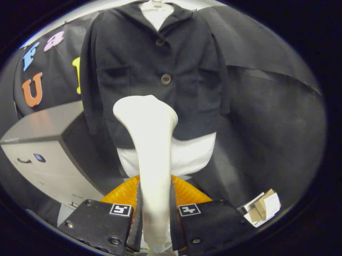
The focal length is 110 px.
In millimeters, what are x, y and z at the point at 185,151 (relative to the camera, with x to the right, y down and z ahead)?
(44, 82, 341)

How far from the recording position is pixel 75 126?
0.627 ft

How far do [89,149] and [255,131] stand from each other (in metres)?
0.695

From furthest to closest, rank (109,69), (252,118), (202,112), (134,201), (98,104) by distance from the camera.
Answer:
(252,118), (202,112), (98,104), (109,69), (134,201)

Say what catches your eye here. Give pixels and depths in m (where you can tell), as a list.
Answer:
- jacket (155, 74): 0.236 m
- white steamer (150, 149)

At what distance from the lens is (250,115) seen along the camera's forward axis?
1.613 feet

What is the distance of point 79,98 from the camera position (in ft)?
1.823

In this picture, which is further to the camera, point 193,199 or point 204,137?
point 204,137

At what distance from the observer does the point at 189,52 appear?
0.232 meters

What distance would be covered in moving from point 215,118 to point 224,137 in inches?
18.31

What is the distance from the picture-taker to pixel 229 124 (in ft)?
2.153

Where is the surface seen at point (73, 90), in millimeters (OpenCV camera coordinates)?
(-627, -294, 504)

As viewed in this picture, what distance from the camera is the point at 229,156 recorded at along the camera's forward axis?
68.9 centimetres

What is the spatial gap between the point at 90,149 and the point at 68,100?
626mm

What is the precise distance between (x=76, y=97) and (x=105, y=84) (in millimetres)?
592

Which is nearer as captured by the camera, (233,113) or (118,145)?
(118,145)

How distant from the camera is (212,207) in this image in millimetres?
60

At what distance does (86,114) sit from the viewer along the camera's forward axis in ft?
0.723
